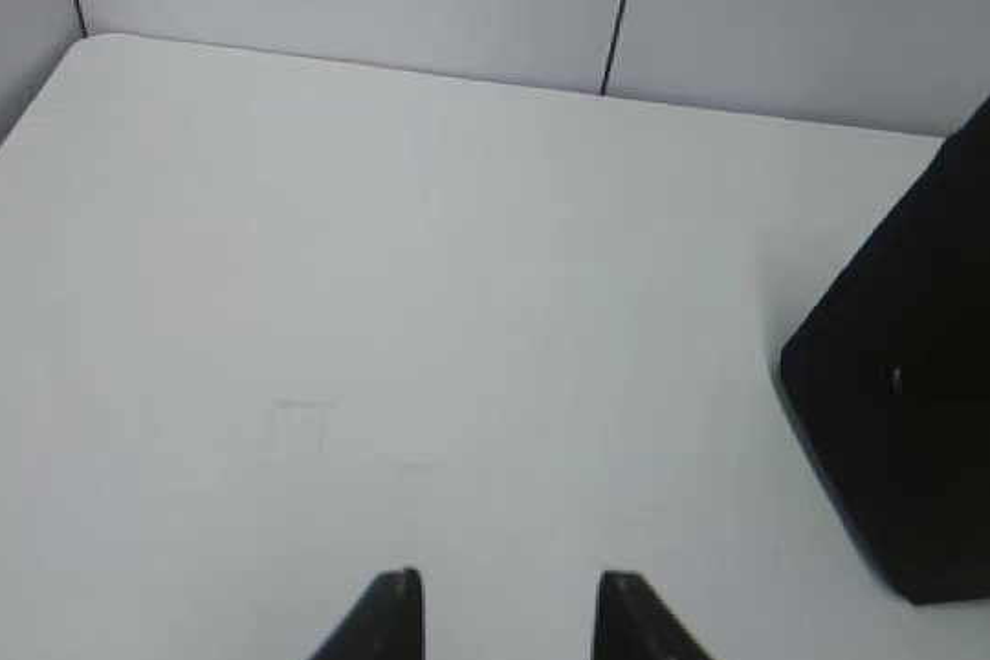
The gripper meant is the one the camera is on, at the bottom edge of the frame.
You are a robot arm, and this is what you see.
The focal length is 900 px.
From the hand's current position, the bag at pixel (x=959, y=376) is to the right.
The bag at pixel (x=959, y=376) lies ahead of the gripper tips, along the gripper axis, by 0.233 meters.
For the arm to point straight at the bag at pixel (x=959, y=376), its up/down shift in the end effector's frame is 0.043 meters down.
